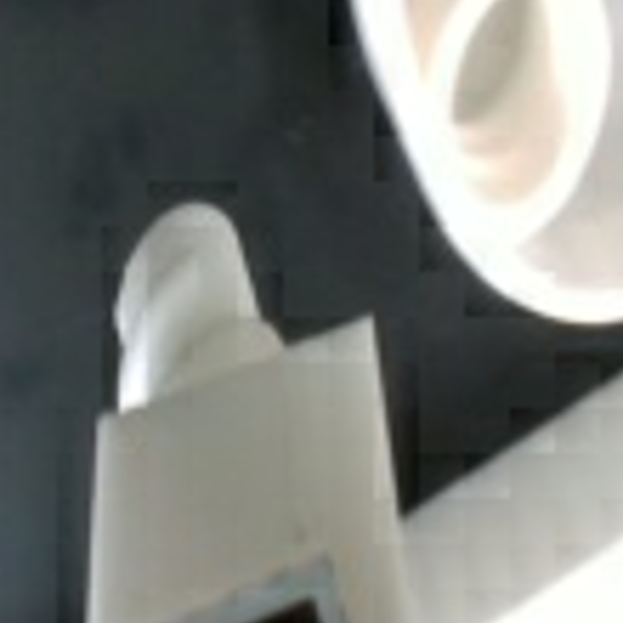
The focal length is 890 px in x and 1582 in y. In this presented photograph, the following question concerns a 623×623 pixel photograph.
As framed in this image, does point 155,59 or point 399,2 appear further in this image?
point 155,59

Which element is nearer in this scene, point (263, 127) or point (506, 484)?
point (263, 127)

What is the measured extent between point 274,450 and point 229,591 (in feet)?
0.036

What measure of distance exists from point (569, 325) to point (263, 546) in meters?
0.155

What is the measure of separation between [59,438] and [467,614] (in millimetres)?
96

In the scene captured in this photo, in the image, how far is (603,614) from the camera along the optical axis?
211 millimetres

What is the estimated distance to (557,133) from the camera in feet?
0.592

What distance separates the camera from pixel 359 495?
8.6 cm

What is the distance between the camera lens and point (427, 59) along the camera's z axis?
6.74 inches

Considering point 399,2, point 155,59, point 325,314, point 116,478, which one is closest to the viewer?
point 116,478

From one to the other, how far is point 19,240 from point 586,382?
136 mm

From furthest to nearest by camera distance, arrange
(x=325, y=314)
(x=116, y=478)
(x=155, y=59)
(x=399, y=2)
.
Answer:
(x=325, y=314)
(x=155, y=59)
(x=399, y=2)
(x=116, y=478)

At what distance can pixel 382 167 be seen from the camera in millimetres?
202

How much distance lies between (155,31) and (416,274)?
6.9 centimetres

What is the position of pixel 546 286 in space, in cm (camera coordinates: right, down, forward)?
(4.6, -0.3, 18.3)

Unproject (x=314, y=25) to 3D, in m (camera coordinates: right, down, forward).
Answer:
(0.000, -0.034, 0.190)

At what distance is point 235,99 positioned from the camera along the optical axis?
0.191m

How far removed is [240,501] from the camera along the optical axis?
8.5 cm

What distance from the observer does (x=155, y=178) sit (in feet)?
0.630

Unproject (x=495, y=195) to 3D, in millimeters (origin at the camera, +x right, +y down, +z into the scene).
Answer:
(35, -13, 180)

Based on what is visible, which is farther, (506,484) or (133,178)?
(506,484)

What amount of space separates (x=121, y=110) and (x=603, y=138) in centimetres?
10.2

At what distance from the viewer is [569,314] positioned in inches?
7.36
